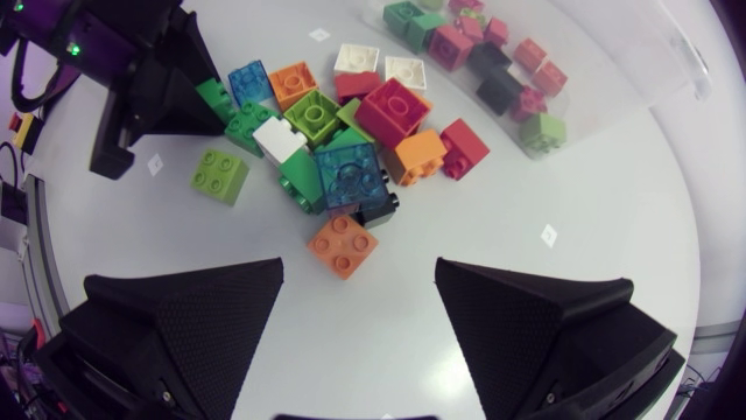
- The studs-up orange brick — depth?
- 15.4 centimeters.
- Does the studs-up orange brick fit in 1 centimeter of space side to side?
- No.
